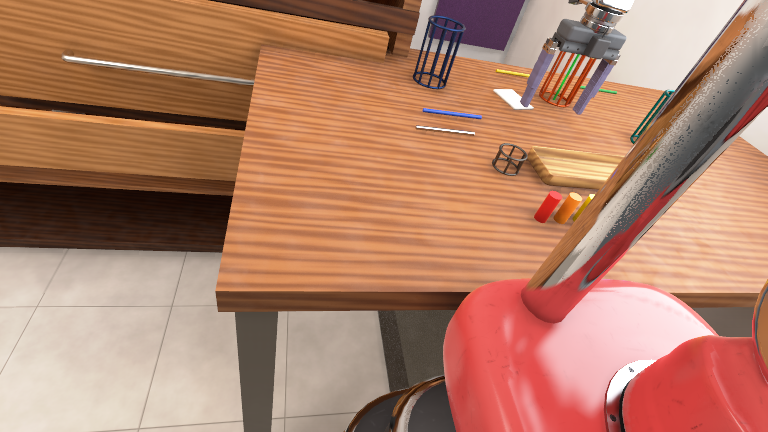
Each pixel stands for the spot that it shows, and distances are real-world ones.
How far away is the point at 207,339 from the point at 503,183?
971mm

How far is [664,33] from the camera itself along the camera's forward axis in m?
1.457

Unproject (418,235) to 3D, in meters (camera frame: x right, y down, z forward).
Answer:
(0.047, 0.027, 0.537)

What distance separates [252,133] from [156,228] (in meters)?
0.953

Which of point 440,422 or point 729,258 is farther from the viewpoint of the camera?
point 729,258

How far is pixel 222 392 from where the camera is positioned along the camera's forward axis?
1.067 m

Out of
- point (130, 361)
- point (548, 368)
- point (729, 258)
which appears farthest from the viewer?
point (130, 361)

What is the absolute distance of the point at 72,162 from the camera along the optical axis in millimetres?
861

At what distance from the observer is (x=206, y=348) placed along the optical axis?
3.748 ft

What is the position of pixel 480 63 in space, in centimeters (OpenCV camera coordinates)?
(26.6, -42.0, 108.2)

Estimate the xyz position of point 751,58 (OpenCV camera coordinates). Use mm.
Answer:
(212, -91, 227)

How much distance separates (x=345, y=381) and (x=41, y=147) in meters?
0.938

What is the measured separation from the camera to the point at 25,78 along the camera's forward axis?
0.848m

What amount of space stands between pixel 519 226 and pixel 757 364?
350 millimetres

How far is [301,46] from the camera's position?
0.885 m

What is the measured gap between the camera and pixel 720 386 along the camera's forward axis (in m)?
0.262

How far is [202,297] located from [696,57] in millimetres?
1830

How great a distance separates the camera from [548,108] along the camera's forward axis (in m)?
0.956

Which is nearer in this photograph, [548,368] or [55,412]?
[548,368]

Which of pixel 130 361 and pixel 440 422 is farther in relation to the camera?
pixel 130 361

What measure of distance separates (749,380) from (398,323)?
1119 millimetres

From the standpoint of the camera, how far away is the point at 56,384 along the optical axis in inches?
39.26

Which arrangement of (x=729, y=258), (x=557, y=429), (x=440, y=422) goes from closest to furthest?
(x=557, y=429), (x=440, y=422), (x=729, y=258)
